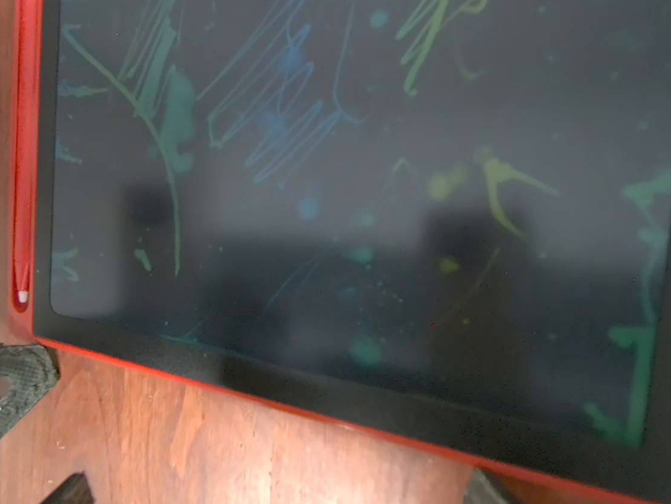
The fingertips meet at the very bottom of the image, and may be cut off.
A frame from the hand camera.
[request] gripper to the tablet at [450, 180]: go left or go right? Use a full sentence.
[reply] To grasp the tablet at [450, 180], the jaws have to slide right.
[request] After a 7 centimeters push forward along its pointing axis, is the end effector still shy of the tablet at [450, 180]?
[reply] no
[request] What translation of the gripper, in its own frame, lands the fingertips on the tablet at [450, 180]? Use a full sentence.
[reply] In the gripper frame, the offset from the fingertips to the tablet at [450, 180] is 3.7 centimeters right, 6.3 centimeters up and 3.0 centimeters forward.
